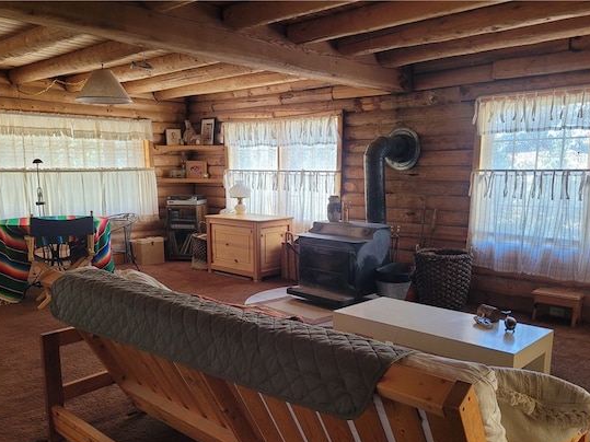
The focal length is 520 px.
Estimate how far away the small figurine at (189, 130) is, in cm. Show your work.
Edges: (188, 119), (187, 144)
Real size ≈ 34.7 cm
Size in the image = √((188 − 187)² + (144 − 119)²) = 25 px
Depth = focal length × real size ÷ size in the image = 520 × 34.7 ÷ 25 = 721.8 cm
